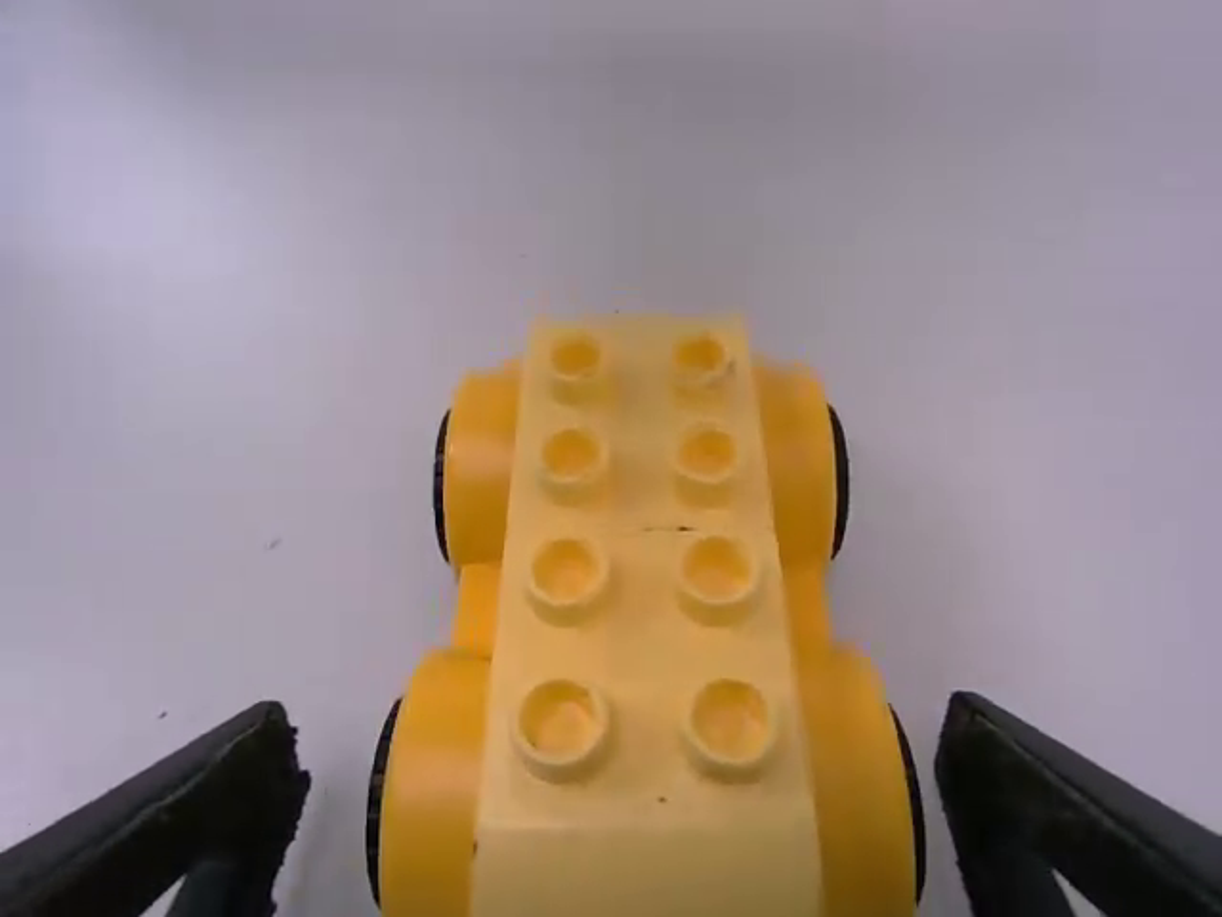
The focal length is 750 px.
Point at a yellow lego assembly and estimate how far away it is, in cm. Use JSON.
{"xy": [646, 736], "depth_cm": 7.3}
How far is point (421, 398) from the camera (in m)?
0.15
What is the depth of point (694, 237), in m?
0.18
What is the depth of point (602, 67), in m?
0.24
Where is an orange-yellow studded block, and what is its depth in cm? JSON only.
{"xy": [646, 782], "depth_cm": 7.0}
